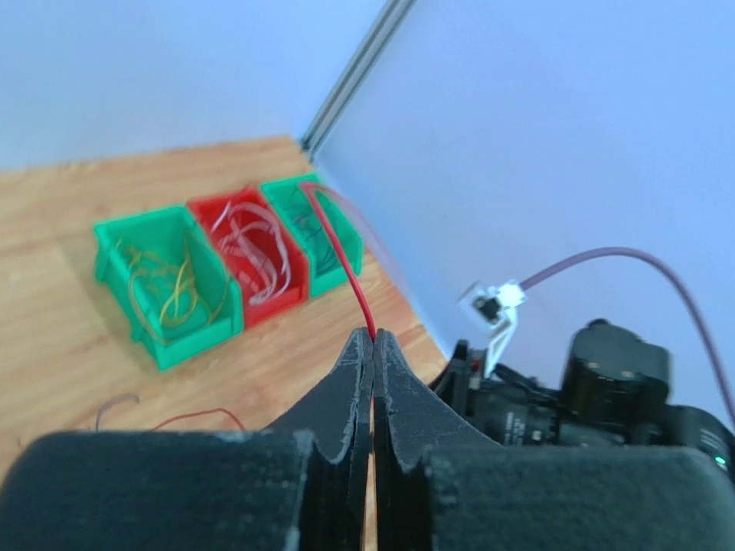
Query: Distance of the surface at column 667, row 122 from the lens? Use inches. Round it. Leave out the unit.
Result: 24
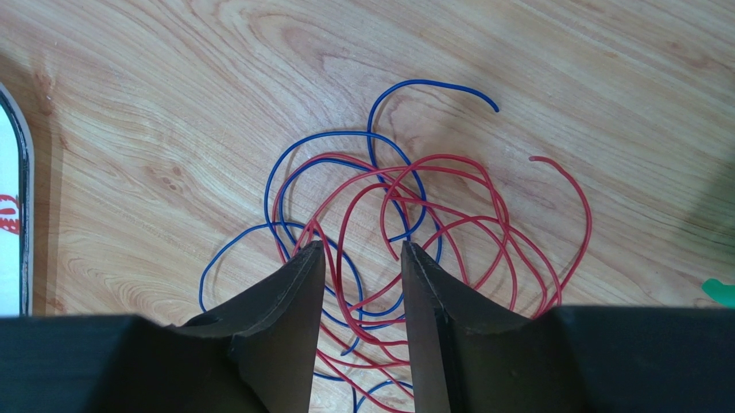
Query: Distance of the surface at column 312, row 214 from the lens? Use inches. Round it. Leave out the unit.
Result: 8
